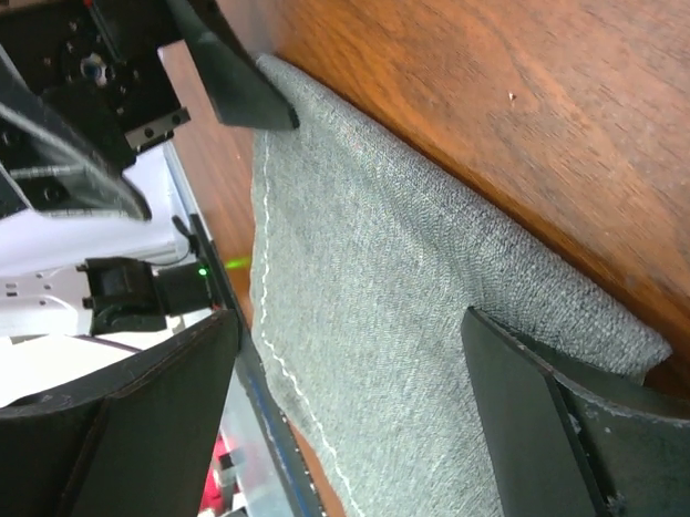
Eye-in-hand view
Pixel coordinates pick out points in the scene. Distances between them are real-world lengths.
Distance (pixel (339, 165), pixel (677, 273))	14.3 cm
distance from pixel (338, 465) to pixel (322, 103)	23.0 cm
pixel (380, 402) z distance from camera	21.8 cm
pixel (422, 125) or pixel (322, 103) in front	pixel (422, 125)
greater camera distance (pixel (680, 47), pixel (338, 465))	pixel (338, 465)
